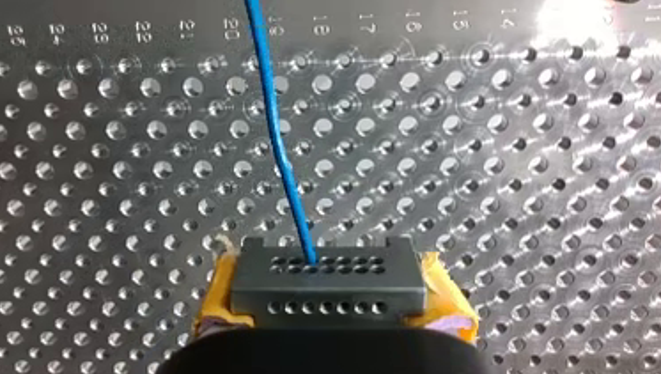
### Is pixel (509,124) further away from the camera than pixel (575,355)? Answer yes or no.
No

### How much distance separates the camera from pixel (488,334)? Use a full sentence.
By my estimate, pixel (488,334) is 11.3 inches from the camera.

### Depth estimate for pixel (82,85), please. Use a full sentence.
Seen from the camera, pixel (82,85) lies at a depth of 9.8 inches.

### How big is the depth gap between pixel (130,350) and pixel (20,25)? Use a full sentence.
Pixel (130,350) is farther from the camera than pixel (20,25) by 2.3 inches.

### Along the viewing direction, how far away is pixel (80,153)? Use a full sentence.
The picture puts pixel (80,153) at a depth of 10.3 inches.

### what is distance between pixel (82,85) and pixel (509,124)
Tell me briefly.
Straight-line distance, pixel (82,85) to pixel (509,124): 7.8 inches.

